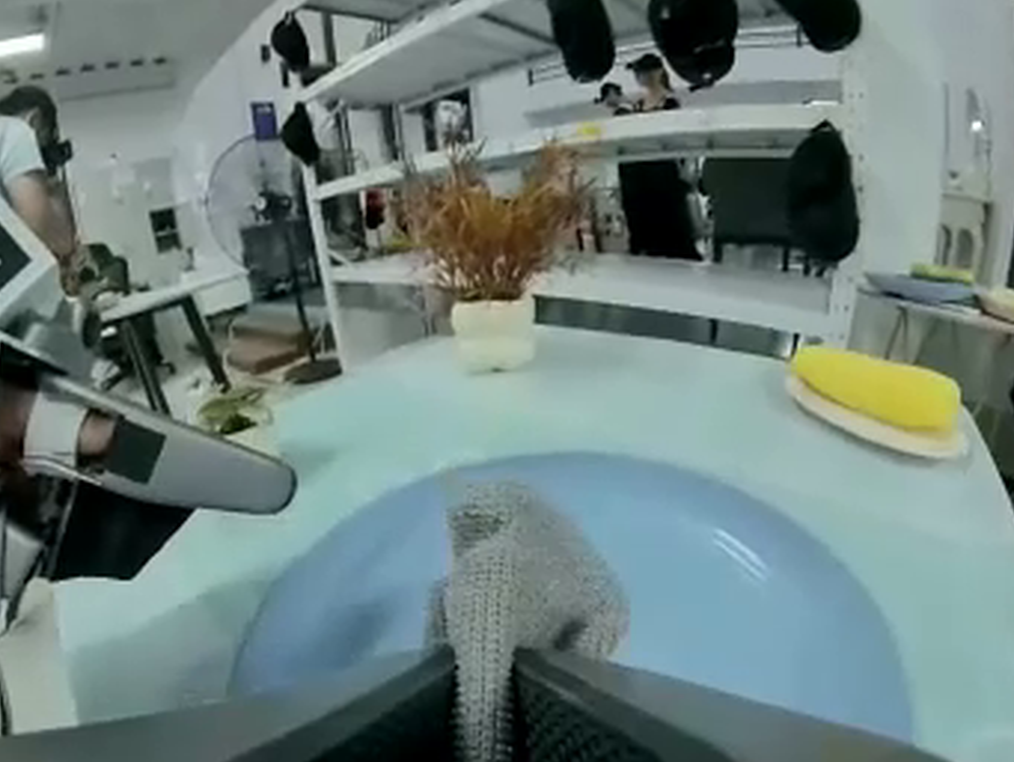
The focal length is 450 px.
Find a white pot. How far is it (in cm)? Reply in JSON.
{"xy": [492, 331], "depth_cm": 47.8}
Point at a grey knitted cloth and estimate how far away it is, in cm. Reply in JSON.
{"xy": [530, 581], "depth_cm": 11.2}
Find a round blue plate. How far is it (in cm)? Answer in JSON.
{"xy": [741, 605], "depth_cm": 18.2}
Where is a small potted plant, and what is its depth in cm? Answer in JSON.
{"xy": [483, 248], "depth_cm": 42.2}
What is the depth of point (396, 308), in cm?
261.5
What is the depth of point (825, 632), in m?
0.150
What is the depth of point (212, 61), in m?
3.062
